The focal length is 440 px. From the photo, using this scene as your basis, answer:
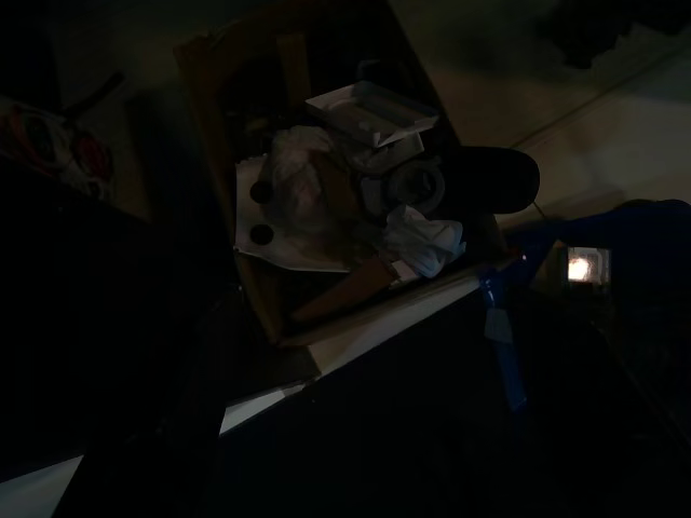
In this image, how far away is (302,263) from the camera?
0.50 metres

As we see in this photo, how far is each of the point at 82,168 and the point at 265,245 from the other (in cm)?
35.9

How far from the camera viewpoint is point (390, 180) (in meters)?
0.49

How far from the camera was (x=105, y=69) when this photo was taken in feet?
2.61

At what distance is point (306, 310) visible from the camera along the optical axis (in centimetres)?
51.1

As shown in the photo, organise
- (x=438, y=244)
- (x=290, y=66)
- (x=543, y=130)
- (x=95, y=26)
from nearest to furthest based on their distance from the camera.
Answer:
(x=438, y=244) < (x=290, y=66) < (x=543, y=130) < (x=95, y=26)

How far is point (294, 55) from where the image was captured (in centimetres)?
55.3

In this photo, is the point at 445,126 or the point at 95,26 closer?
the point at 445,126

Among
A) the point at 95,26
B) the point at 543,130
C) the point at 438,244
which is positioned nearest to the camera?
the point at 438,244

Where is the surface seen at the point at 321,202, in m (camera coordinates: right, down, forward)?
(-0.024, -0.063, 0.479)

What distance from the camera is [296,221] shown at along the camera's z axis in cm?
49.0

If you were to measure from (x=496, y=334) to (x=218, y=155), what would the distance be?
0.43m

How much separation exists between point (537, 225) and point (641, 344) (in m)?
0.20

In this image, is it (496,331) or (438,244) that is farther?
(496,331)

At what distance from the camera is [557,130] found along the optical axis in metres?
0.65

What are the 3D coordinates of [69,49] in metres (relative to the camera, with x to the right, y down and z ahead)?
(-0.513, -0.398, 0.815)

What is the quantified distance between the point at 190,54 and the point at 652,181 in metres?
0.66

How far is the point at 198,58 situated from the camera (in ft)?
1.93

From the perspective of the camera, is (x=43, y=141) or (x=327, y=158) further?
(x=43, y=141)

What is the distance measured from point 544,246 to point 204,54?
1.752 feet

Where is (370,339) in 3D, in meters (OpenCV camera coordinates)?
(0.040, 0.116, 0.644)

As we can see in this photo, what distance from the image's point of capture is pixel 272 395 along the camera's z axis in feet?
2.12

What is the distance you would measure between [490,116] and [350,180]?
312 mm
